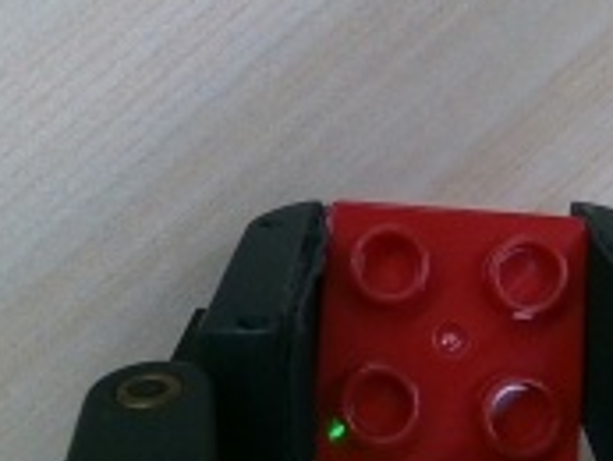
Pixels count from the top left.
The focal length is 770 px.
farther from camera: the point at (207, 62) or the point at (178, 374)? -> The point at (207, 62).
please estimate depth for the point at (597, 118) -> 11.2 cm.
Estimate the distance from the camera to the point at (575, 235). -> 8.6 cm.
